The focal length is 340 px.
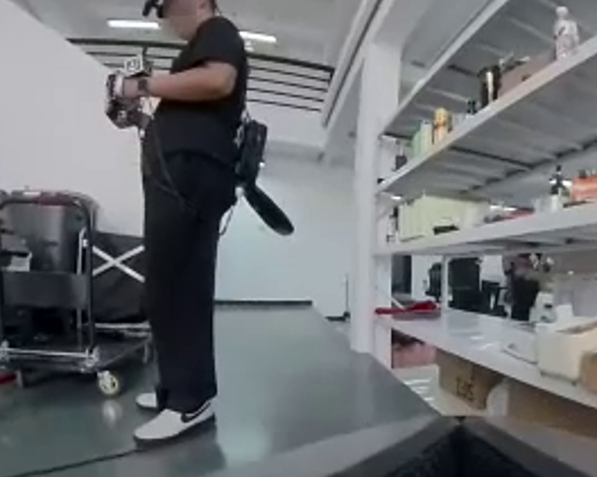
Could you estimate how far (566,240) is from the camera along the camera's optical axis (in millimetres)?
1084

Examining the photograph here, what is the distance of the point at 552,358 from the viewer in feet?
1.949

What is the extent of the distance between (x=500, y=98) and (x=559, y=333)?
746 mm

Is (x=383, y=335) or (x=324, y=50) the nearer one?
(x=383, y=335)

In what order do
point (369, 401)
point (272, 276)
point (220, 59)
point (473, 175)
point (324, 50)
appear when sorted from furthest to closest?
point (324, 50) > point (272, 276) > point (473, 175) > point (369, 401) > point (220, 59)

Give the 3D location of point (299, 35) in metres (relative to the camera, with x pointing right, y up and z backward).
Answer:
(-0.212, 3.741, -6.116)

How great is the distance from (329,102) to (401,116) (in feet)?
7.069

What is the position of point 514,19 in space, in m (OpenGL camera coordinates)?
(0.707, 0.840, -0.952)

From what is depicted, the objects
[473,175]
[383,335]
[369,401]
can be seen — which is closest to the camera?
[369,401]

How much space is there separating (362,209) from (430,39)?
5.223 feet

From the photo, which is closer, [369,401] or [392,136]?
[369,401]

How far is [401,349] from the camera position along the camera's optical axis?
2.316m

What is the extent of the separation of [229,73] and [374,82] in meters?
1.488

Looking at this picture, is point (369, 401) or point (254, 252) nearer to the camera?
point (369, 401)

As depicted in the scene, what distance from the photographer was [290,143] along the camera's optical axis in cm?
452.9

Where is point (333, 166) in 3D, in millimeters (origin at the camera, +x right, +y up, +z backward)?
(475, 1058, -5056)

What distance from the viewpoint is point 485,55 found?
1.208 metres

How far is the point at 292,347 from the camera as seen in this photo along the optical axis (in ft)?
8.021

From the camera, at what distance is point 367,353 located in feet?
7.025

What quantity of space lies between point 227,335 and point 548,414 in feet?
8.081

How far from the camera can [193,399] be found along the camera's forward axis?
1.198 m

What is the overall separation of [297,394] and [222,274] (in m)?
3.523

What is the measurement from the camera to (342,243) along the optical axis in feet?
16.260
